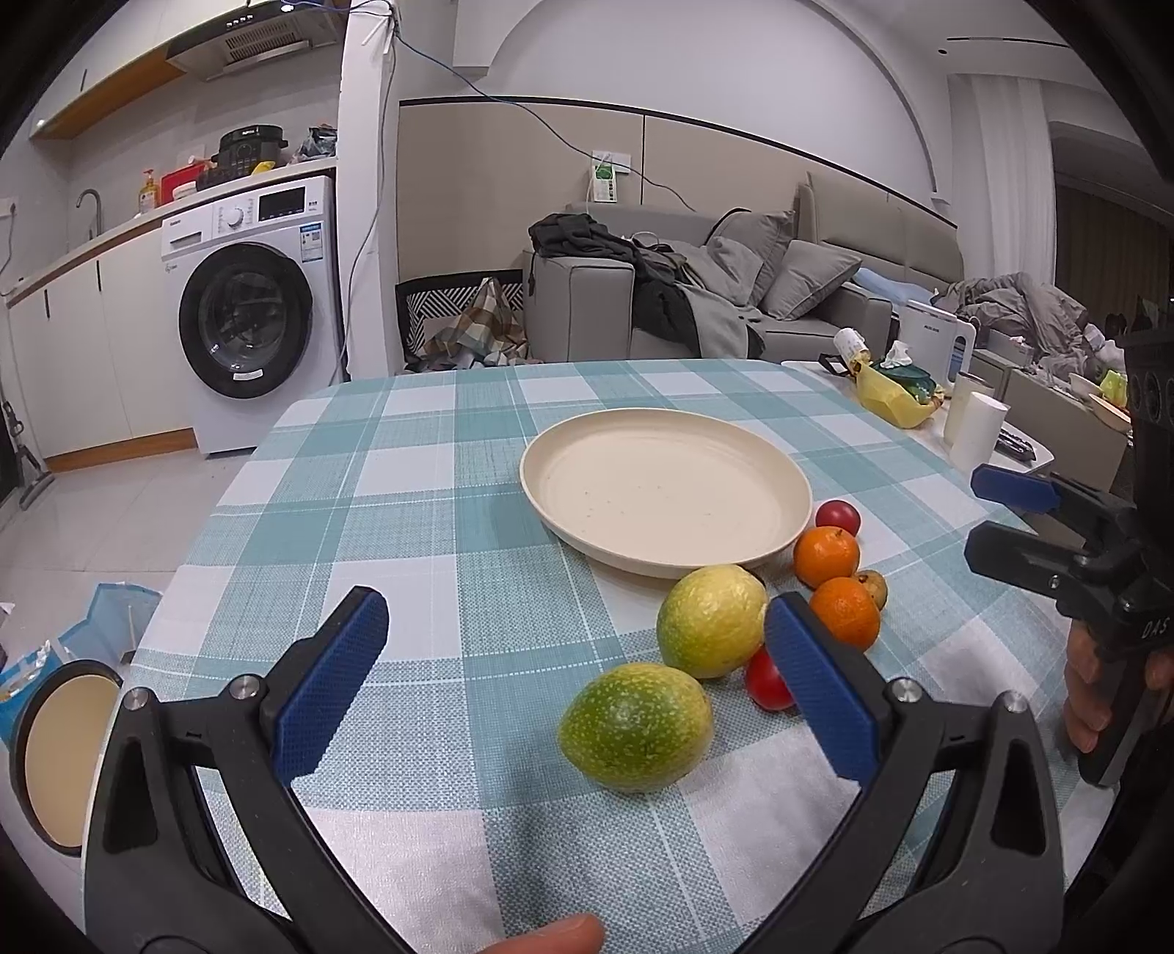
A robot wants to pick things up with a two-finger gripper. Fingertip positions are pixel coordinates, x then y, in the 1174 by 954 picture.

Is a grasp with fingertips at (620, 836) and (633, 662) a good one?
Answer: Yes

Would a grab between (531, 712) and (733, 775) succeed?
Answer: Yes

